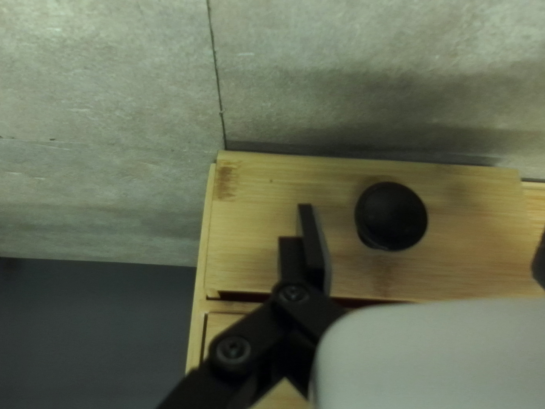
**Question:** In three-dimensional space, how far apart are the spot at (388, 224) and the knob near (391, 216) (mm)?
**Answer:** 4

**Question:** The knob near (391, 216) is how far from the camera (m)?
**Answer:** 0.190

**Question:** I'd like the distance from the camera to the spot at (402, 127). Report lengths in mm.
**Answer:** 195

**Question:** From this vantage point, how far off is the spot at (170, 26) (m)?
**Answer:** 0.140

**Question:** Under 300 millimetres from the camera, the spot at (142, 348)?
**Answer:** No

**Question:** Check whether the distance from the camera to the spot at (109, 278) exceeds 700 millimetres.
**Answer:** No

